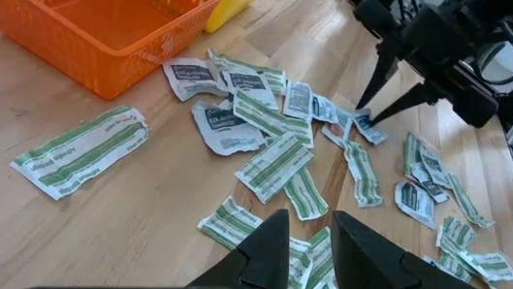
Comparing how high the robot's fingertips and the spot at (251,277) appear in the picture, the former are higher.
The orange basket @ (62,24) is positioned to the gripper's left.
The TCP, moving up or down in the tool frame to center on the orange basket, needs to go 7.5 centimetres up.
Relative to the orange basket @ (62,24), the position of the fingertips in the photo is lower.
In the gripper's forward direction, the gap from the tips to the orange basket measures 9.8 centimetres.
